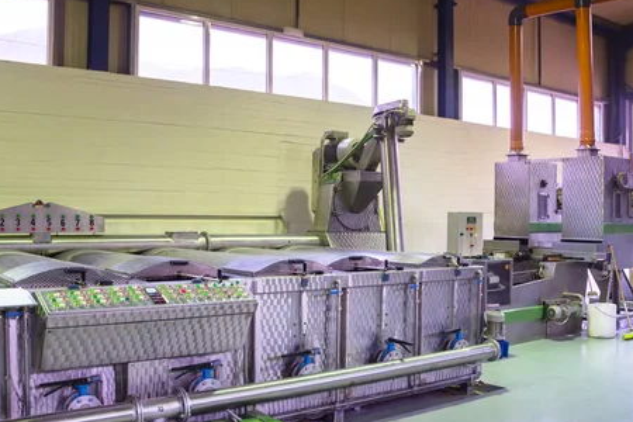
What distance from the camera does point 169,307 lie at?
10.6 ft

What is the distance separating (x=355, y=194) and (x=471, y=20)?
5880 millimetres

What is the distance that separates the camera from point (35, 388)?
3.12 m

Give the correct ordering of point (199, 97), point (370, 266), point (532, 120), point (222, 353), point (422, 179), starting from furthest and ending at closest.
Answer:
1. point (532, 120)
2. point (422, 179)
3. point (199, 97)
4. point (370, 266)
5. point (222, 353)

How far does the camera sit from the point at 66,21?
23.1 ft

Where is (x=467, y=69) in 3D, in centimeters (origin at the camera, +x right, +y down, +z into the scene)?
(261, -244, 1090)

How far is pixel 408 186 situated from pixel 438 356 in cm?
500

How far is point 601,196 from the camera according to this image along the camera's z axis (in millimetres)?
7661

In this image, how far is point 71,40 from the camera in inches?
276

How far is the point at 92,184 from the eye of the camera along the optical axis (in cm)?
638

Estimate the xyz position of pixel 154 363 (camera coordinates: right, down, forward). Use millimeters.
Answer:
(-899, 845, 3477)

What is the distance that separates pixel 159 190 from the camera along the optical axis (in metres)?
6.78

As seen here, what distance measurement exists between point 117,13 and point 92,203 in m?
2.40

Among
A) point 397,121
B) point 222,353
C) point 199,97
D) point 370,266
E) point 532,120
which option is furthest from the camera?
point 532,120

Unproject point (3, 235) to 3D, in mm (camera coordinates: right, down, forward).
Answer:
(-2762, 219, 5599)

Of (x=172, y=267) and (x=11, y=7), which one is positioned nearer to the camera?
(x=172, y=267)

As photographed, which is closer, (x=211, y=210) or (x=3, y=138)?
(x=3, y=138)

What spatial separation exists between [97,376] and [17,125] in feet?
11.9

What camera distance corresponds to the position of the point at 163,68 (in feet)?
24.8

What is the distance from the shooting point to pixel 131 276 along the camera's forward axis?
376 centimetres

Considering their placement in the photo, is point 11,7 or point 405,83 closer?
point 11,7

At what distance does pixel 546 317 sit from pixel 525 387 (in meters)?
2.38

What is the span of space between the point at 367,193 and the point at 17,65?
3611 mm
